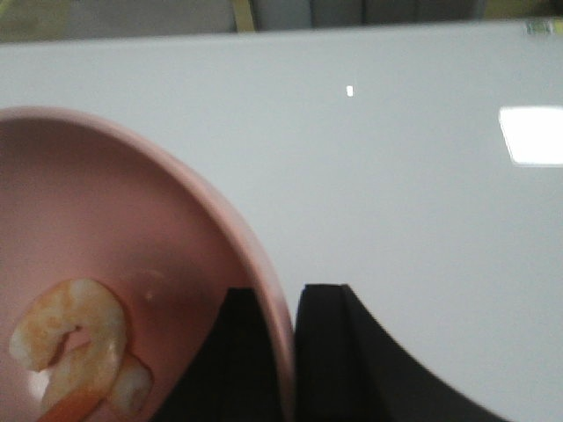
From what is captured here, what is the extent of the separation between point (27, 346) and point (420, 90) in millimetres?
443

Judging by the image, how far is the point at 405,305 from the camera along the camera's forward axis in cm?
32.2

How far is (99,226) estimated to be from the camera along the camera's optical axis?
0.477 ft

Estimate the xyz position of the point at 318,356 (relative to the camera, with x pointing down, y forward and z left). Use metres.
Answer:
(0.031, 0.085, -0.008)

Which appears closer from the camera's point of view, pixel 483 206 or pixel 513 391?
pixel 513 391

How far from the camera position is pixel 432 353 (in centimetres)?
29.8

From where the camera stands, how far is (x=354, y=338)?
0.087 meters

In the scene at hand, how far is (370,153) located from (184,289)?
1.027 ft

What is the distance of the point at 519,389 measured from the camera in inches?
11.02

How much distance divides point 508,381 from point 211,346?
0.269 metres

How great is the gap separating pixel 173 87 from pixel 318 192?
0.236 m

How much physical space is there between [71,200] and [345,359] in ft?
0.335

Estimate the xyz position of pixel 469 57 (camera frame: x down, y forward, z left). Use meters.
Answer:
(-0.166, 0.506, -0.220)

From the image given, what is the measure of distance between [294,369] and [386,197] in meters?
0.319

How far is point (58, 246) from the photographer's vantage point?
0.149 meters

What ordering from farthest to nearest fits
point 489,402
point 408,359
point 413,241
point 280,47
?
1. point 280,47
2. point 413,241
3. point 489,402
4. point 408,359

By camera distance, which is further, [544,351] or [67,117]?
[544,351]

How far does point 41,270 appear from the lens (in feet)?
0.495

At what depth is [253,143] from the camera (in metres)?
0.445

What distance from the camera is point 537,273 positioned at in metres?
0.330

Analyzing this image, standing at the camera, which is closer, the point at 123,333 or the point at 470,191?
the point at 123,333

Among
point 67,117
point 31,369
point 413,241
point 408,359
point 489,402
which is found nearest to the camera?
point 408,359

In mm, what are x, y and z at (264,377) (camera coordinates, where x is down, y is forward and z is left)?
(32, 79, 3)
